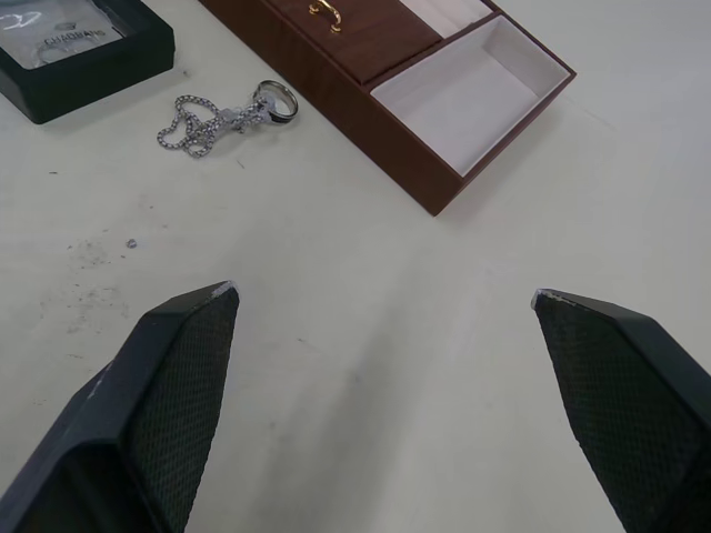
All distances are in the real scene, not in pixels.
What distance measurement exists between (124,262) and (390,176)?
0.126 m

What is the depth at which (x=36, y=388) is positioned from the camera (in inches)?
4.98

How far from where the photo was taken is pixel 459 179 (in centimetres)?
19.4

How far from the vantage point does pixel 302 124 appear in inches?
8.40

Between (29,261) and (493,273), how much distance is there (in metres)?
0.187

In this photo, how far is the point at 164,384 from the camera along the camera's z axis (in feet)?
0.210

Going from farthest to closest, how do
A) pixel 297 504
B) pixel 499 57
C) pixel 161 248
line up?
1. pixel 499 57
2. pixel 161 248
3. pixel 297 504

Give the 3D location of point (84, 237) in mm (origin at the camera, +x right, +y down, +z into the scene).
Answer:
(-95, -10, 150)

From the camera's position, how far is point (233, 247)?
6.49 inches

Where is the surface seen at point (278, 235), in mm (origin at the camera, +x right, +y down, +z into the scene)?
(-31, -11, 173)

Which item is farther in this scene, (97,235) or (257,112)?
(257,112)

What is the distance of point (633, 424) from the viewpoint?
6.9 centimetres

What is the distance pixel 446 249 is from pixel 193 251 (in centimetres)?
11.4

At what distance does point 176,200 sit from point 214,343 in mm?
98

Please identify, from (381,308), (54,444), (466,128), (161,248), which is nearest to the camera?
(54,444)

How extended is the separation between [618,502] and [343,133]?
0.620 ft

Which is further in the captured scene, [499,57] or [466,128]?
[499,57]

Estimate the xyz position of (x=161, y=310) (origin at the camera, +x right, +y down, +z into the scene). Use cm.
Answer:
(-3.4, 0.8, 7.7)

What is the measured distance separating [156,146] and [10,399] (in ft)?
0.341

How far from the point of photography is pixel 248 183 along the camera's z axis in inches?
7.17

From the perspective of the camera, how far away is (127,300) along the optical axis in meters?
0.146

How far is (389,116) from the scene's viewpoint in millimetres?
199

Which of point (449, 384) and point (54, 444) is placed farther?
point (449, 384)
